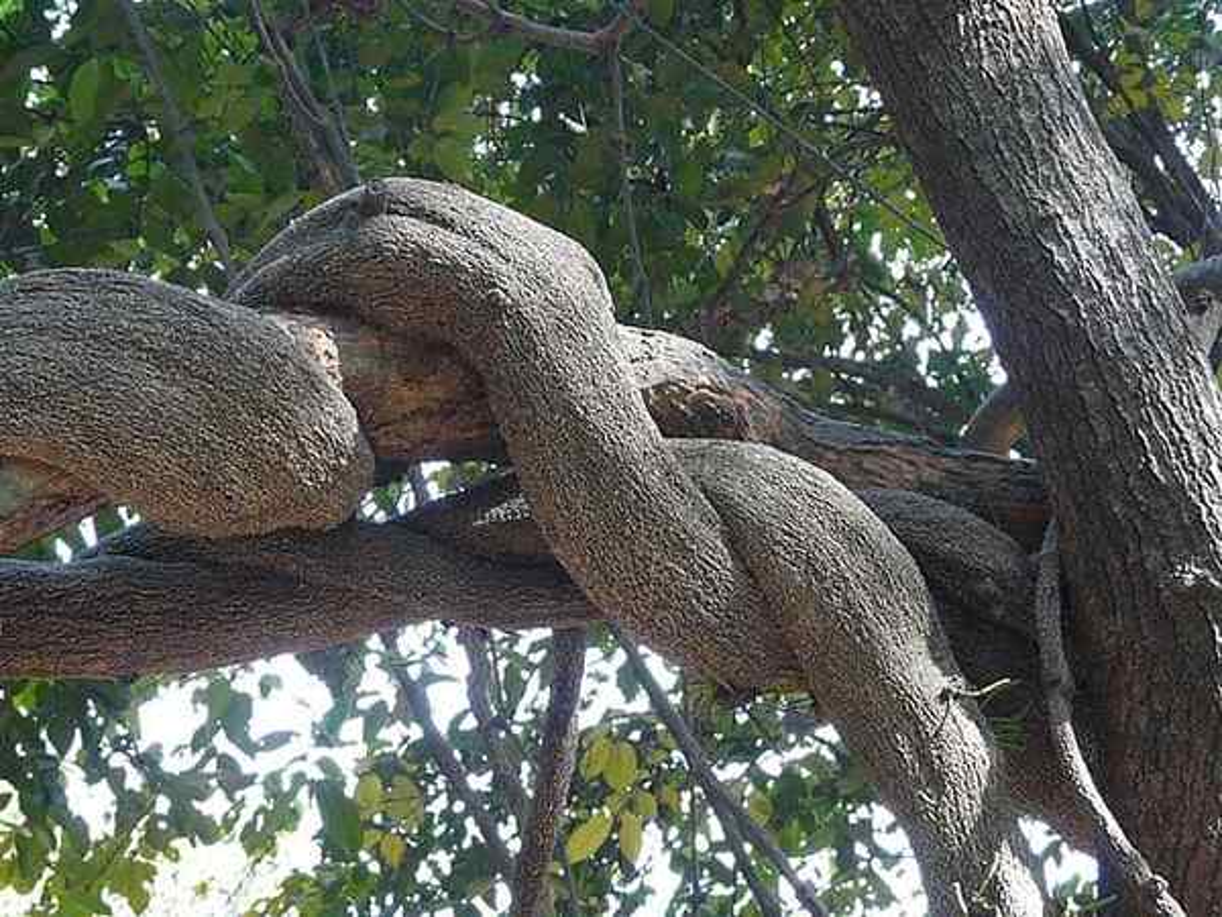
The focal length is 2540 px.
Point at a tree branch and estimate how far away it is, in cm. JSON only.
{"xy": [447, 759], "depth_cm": 255.2}
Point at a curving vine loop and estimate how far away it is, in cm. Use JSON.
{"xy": [671, 504], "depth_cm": 195.6}
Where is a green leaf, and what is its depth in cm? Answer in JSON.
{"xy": [339, 818], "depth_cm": 263.2}
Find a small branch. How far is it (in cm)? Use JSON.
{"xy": [626, 194], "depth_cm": 277.2}
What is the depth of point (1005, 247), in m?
2.094
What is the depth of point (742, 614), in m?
1.969
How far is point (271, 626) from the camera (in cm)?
200.3
